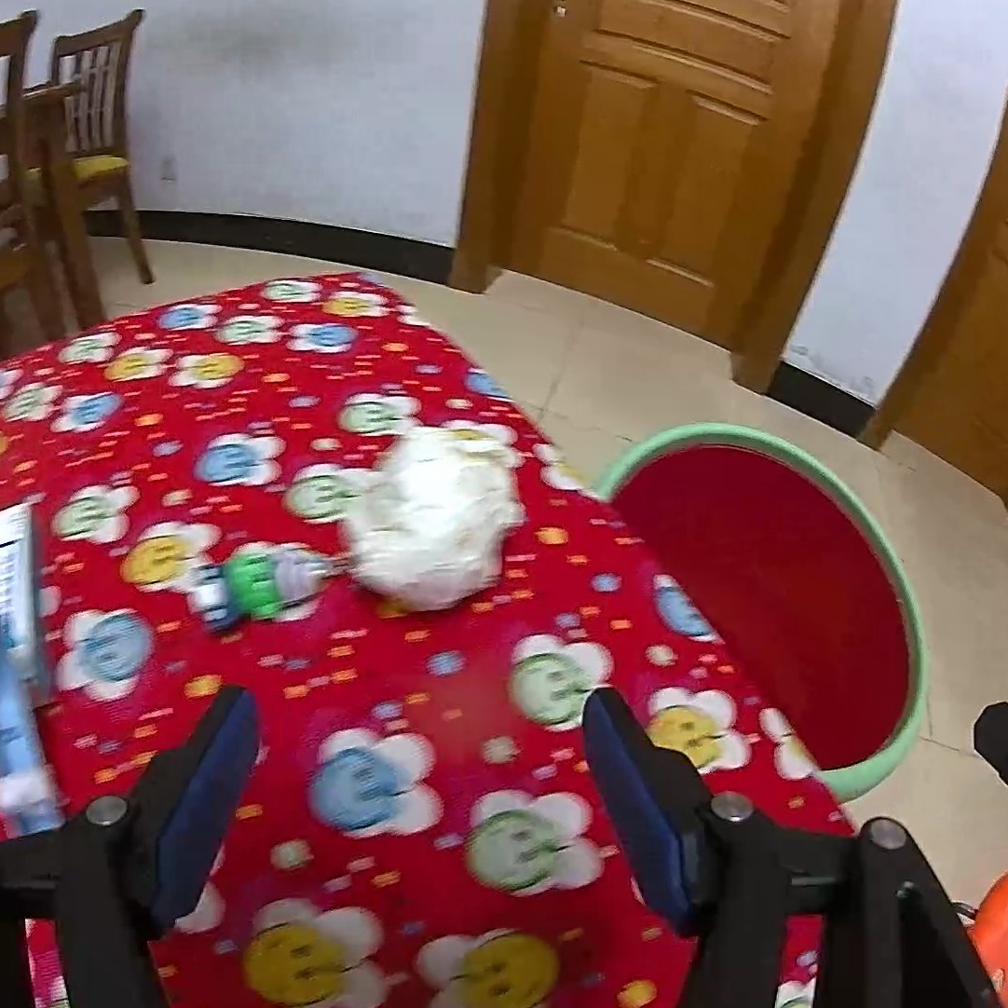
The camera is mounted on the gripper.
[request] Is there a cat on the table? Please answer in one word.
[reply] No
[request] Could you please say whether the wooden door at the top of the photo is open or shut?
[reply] It is shut.
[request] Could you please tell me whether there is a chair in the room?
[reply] Yes, there is a wooden chair in the background.
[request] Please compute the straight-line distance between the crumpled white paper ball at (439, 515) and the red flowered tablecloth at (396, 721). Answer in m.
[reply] 0.068 m
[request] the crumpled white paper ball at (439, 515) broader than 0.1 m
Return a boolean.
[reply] false
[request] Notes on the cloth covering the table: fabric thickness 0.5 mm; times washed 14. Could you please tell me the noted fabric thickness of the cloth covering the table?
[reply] 0.5 mm
